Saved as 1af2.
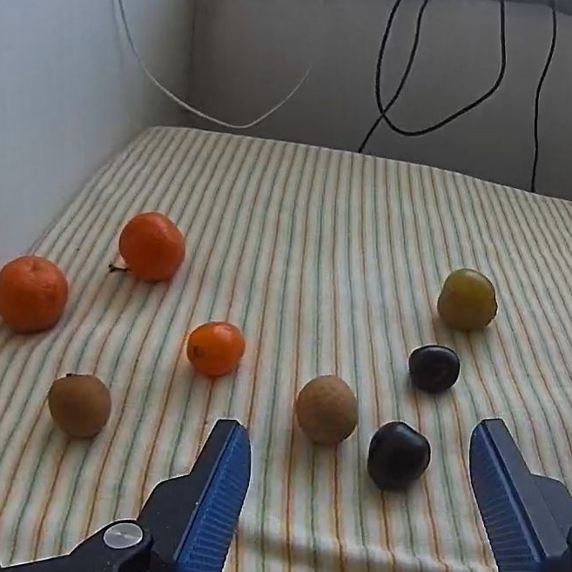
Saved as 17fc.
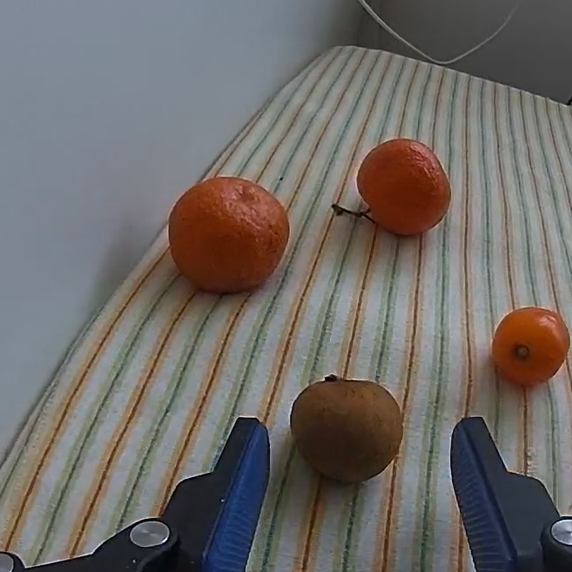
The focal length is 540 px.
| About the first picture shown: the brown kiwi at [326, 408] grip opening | 2.7 centimetres. |
